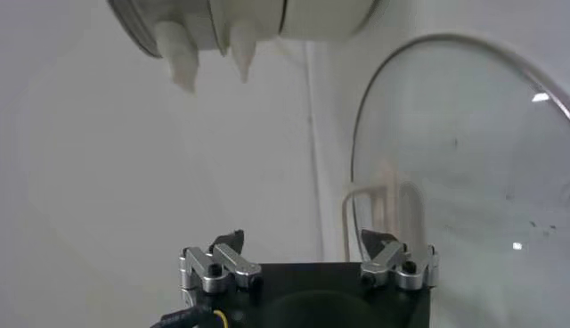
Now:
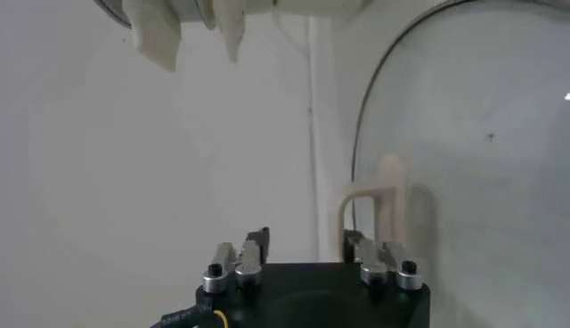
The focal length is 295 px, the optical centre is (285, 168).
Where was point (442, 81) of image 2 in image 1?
[422, 100]
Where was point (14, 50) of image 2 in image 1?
[36, 72]
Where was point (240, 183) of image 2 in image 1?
[246, 189]
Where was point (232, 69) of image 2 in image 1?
[236, 84]
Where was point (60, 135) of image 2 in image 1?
[77, 150]
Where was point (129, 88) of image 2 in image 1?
[141, 104]
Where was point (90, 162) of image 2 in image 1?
[105, 174]
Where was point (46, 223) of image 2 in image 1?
[65, 232]
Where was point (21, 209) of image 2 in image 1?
[42, 219]
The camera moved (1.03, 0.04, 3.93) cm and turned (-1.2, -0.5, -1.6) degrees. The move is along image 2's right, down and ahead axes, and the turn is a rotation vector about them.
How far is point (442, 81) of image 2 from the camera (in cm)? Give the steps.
Same point in image 1: (422, 100)
Lens distortion: small
With the camera's turn undone = (422, 100) rotated by (1.2, 0.5, 1.6) degrees = (428, 97)
Shift in y = 97 − 81 = 16 px
Pixels from centre = 97 − 168 = -71 px
Depth = (focal length × move down − pixels from centre × move ahead) / shift = (295 × 0.04 − (-71) × 3.93) / 16 = (11.8 − (-279.03)) / 16 = 290.83 / 16 = 18.2 cm
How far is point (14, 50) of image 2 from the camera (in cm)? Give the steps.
Same point in image 1: (36, 72)
Lens distortion: small
With the camera's turn undone = (36, 72) rotated by (1.2, 0.5, 1.6) degrees = (41, 59)
Shift in x = 41 − 14 = 27 px
Pixels from centre = 41 − 285 = -244 px
Depth = (focal length × move right − pixels from centre × move ahead) / shift = (295 × 1.03 − (-244) × 3.93) / 27 = (303.85 − (-958.92)) / 27 = 1262.77 / 27 = 46.8 cm
